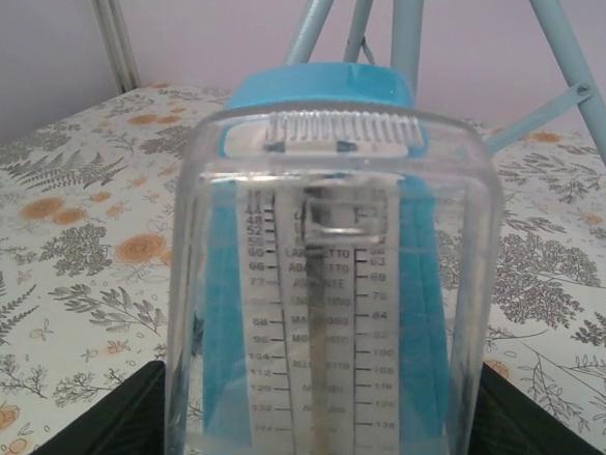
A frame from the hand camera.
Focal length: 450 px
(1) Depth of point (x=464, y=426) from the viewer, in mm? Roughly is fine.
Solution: 77
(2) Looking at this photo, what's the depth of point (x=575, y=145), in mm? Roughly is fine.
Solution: 497
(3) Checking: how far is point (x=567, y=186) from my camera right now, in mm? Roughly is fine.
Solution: 426
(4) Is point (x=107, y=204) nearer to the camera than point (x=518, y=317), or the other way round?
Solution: point (x=518, y=317)
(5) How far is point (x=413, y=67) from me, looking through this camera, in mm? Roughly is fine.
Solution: 297
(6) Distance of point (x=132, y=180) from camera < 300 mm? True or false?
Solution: false
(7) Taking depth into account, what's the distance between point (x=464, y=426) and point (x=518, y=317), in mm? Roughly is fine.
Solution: 246
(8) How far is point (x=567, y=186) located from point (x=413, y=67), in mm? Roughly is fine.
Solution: 233
